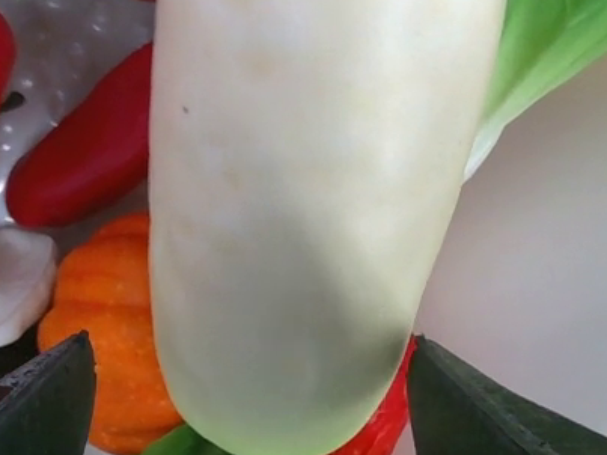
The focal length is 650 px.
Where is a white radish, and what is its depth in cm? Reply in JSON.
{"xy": [332, 2], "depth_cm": 10.4}
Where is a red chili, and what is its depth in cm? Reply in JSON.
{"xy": [83, 167], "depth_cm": 21.6}
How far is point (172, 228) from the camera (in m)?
0.137
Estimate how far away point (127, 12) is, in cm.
23.5
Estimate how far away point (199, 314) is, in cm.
14.2
